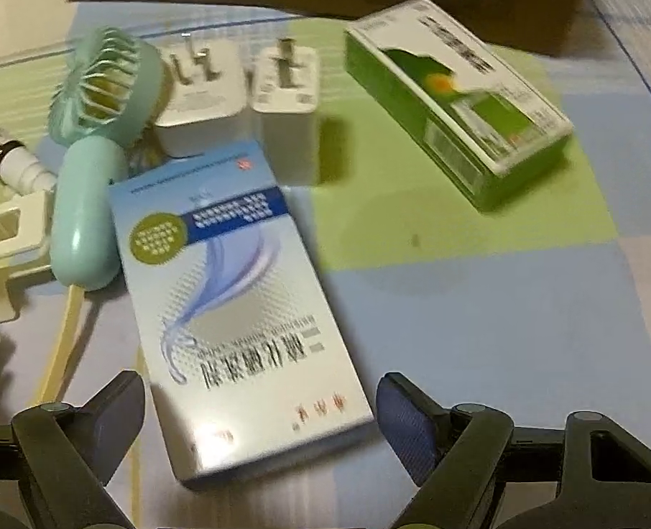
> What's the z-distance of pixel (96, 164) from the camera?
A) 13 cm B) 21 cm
B)
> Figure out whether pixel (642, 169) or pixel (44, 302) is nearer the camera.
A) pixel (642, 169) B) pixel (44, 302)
B)
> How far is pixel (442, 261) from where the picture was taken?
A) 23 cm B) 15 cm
A)
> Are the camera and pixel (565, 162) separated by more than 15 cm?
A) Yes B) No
A)
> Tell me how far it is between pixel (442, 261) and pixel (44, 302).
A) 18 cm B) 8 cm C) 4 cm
A)
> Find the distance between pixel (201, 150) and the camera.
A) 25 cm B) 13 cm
A)
